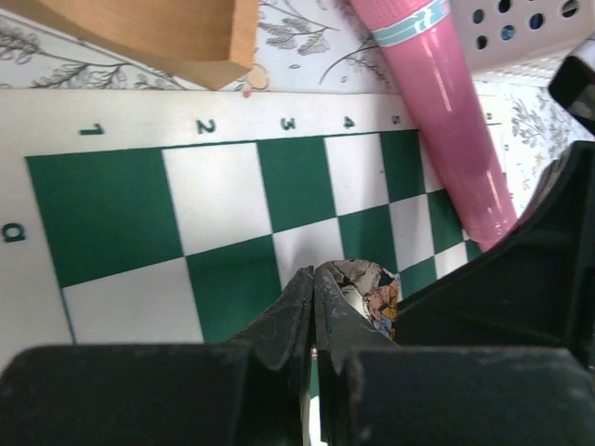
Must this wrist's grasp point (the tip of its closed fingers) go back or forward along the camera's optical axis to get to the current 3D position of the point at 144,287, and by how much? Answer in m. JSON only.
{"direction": "back", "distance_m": 0.020}

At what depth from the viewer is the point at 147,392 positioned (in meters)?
0.032

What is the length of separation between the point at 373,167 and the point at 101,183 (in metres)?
0.125

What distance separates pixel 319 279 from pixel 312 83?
0.094 m

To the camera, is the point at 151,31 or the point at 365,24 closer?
the point at 151,31

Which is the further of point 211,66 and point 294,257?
point 294,257

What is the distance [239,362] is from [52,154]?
0.107 metres

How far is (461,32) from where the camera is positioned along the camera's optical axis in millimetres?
237

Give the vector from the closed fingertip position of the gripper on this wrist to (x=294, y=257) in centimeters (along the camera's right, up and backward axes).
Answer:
(-0.7, 0.6, -1.8)

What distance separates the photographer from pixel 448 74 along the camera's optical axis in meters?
0.189

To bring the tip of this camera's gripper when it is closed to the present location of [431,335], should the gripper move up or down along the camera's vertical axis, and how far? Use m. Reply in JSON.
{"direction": "down", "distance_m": 0.029}

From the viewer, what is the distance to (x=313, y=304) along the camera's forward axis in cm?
10.8

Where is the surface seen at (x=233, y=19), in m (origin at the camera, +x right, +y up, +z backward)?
(-0.020, 0.063, -0.125)

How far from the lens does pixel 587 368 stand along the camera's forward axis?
0.129 metres

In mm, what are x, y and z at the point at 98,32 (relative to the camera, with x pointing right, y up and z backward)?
(-57, 54, -117)

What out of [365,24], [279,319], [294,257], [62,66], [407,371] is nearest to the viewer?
[407,371]

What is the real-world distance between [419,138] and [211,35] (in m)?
0.139

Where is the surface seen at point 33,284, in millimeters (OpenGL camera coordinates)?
(-71, -17, -111)

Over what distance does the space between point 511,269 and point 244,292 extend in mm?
108

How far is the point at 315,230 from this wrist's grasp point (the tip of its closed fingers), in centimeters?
3.1

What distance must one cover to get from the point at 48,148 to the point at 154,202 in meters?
0.032

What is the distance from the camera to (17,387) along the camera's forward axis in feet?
0.108

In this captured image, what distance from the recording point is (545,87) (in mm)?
358

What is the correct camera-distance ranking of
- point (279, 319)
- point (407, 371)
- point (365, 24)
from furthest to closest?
point (365, 24), point (279, 319), point (407, 371)

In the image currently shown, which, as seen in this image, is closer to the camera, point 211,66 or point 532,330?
point 211,66

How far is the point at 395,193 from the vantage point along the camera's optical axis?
0.211 meters

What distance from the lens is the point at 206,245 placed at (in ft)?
0.469
